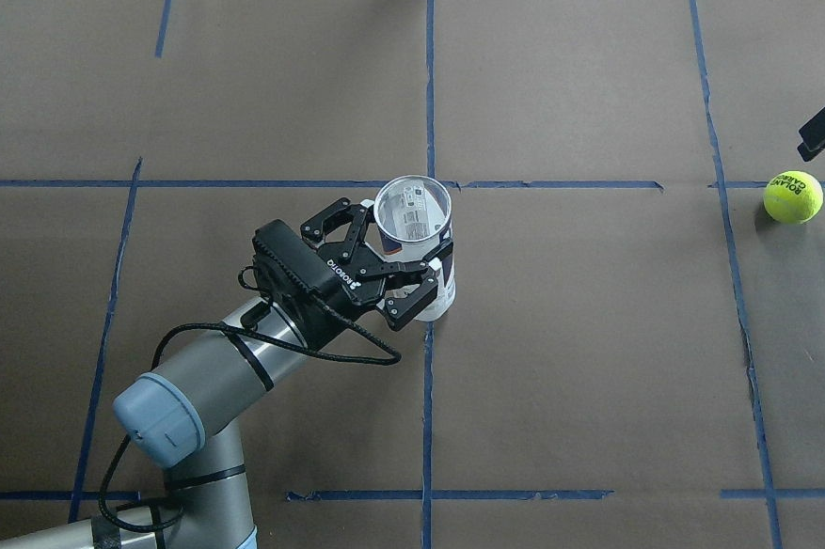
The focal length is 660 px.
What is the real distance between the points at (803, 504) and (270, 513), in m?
0.612
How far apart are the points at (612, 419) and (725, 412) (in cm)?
13.6
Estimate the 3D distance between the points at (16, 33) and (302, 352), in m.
0.772
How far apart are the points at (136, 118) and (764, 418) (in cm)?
91.6
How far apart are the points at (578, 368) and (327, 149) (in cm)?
45.0
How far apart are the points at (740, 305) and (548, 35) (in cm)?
47.7
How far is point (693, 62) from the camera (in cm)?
97.4
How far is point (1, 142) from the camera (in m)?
0.910
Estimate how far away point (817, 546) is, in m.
0.738
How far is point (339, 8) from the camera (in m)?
0.999
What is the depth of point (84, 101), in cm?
93.7
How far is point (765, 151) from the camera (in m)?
0.922
